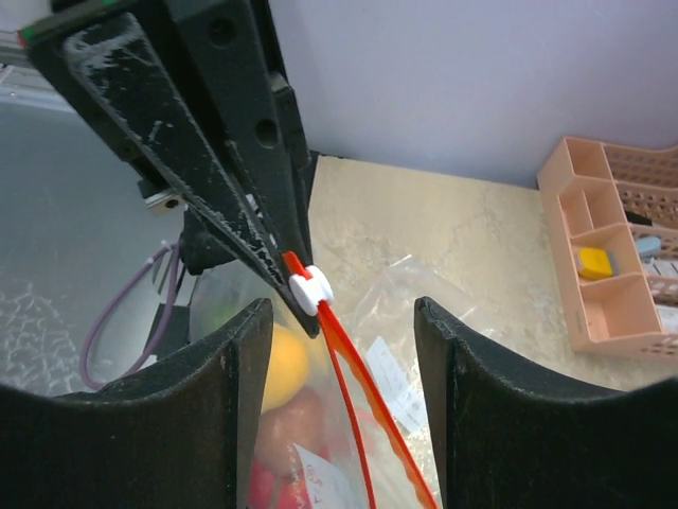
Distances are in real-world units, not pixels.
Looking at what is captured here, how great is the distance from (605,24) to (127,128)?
612 millimetres

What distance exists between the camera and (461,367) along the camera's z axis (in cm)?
8.7

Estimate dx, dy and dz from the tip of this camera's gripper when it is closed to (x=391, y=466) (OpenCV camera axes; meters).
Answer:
(0.052, 0.214, 0.313)

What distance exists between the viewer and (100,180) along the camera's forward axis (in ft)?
2.01

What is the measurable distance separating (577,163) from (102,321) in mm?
738

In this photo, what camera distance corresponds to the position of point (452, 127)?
67.0 cm

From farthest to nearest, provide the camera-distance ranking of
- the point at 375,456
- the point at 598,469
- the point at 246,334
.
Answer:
1. the point at 375,456
2. the point at 246,334
3. the point at 598,469

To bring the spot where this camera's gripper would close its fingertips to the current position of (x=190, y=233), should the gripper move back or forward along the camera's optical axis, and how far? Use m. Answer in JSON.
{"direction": "forward", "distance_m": 0.272}

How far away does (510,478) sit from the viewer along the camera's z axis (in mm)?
67

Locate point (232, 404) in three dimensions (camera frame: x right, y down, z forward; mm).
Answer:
(-26, 33, 94)

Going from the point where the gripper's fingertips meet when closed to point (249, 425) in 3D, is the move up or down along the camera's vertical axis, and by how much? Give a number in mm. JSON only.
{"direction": "down", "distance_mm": 29}

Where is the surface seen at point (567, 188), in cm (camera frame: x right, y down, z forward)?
(34.2, -11.1, 63.8)

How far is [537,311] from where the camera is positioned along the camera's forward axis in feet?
1.94

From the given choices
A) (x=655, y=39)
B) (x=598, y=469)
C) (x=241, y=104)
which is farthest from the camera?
(x=655, y=39)

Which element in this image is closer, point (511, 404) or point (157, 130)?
point (511, 404)

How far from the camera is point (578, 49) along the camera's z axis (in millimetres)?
546

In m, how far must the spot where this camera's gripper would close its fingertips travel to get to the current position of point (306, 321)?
0.02

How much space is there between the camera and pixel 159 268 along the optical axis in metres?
0.55

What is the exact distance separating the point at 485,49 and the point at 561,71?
0.12m

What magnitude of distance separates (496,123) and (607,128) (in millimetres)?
174

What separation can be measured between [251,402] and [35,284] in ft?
1.80

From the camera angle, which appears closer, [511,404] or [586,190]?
[511,404]

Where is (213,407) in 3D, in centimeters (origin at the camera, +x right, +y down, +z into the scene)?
(-2.6, 2.9, 8.1)

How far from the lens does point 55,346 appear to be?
487 mm

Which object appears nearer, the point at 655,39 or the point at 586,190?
the point at 655,39

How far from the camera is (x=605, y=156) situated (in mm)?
642

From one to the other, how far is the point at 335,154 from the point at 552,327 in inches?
17.55
